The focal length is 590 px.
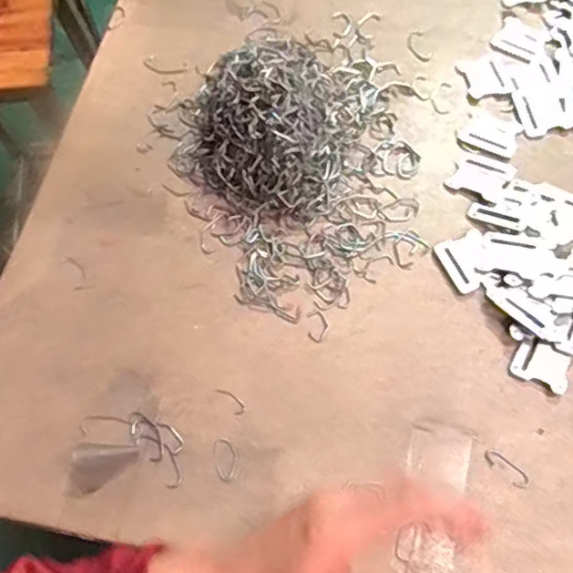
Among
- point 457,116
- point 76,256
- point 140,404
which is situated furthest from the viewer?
point 457,116

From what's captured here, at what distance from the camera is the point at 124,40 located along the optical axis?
0.631m

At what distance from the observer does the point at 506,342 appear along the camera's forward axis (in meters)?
0.486

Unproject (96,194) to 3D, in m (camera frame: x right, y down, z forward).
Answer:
(-0.176, -0.084, 0.550)

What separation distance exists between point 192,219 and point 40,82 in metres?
0.449

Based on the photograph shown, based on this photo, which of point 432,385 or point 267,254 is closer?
point 432,385

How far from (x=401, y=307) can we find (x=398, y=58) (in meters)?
0.274

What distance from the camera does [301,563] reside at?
28.6cm

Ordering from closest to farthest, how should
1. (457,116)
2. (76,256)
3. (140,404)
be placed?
(140,404) → (76,256) → (457,116)

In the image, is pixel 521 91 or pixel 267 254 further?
pixel 521 91

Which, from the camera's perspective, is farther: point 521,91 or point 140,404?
point 521,91

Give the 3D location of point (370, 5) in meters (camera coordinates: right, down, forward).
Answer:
(0.089, -0.296, 0.644)

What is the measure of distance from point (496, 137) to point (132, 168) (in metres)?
0.348

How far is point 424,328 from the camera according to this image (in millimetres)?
495

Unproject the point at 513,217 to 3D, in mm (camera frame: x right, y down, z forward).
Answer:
(201, -60, 527)

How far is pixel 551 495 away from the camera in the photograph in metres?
0.439

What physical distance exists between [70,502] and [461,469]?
301mm

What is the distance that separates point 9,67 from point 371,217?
592 mm

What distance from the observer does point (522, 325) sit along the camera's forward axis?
486mm

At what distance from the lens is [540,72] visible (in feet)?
1.966

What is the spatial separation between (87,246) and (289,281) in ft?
0.597

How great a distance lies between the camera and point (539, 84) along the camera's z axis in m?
0.594

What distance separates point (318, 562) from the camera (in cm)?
28.6
